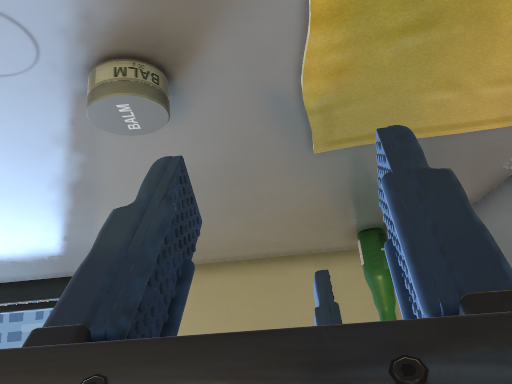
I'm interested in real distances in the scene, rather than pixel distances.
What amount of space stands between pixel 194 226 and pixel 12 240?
613 mm

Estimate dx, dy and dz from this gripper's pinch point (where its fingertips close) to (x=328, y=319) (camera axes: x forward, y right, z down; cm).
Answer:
(14.7, 3.9, 8.8)

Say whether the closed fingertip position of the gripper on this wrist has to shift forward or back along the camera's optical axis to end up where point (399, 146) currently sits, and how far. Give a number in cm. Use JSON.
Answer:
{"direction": "back", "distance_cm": 2.6}

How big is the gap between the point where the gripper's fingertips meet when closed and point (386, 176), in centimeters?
4.3

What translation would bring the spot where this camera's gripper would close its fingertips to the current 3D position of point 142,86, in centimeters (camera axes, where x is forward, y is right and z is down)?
(14.9, -8.4, -6.5)

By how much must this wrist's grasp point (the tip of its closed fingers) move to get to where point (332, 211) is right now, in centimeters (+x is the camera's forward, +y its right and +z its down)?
(52.5, 10.5, 3.4)

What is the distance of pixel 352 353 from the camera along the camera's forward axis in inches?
2.42

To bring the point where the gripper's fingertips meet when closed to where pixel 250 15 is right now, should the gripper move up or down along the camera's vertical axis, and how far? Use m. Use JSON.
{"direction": "up", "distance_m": 0.105}

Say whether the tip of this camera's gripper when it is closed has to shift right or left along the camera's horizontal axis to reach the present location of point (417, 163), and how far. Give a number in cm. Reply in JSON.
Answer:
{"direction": "right", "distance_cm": 3.3}

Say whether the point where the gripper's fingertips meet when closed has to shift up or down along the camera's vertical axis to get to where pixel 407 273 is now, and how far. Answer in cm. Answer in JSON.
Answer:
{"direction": "down", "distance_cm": 2.4}

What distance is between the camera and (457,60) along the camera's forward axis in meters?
0.342

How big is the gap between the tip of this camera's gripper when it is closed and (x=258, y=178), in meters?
0.378

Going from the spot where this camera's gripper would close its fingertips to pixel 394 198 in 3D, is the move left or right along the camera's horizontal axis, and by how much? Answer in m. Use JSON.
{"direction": "right", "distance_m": 0.024}

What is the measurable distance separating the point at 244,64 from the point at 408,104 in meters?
0.157

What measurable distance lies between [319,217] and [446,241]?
614 mm

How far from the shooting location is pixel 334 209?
26.37 inches

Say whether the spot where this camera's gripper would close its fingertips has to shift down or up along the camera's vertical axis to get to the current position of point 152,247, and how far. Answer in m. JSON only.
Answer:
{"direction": "down", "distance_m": 0.018}

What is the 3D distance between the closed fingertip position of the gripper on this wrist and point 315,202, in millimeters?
485

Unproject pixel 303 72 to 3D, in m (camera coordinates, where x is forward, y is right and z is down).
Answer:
(0.334, 0.035, -0.088)

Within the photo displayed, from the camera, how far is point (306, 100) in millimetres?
371
